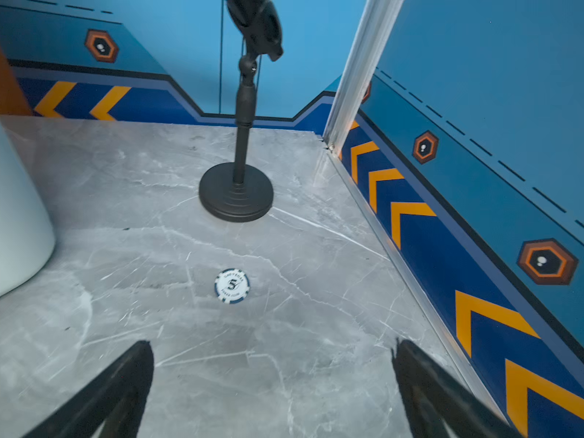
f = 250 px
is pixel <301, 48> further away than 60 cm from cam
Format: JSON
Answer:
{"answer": false}
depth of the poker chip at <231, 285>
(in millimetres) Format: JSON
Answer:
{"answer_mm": 279}
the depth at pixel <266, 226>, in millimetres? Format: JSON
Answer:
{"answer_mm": 351}
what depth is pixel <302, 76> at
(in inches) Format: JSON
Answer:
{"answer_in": 19.6}
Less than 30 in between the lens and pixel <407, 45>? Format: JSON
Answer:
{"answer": true}
